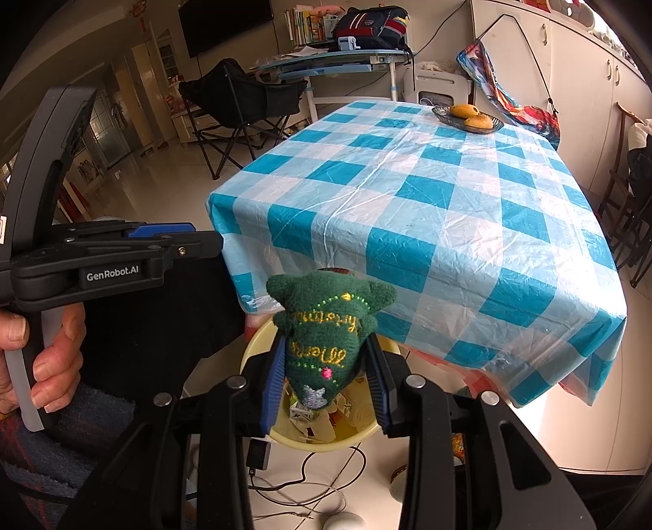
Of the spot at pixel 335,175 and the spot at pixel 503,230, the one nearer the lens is the spot at pixel 503,230.
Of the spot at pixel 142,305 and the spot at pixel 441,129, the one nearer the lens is the spot at pixel 142,305.
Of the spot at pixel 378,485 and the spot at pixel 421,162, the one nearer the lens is the spot at pixel 421,162.
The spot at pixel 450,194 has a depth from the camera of 225 millimetres.
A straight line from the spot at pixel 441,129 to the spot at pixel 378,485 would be 690 millimetres long.
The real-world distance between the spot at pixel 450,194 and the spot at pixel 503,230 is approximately 69 millimetres.
